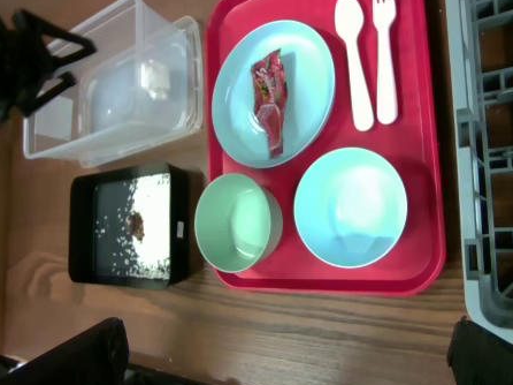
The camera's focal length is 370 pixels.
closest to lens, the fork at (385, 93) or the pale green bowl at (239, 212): The fork
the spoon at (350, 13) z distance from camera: 421 millimetres
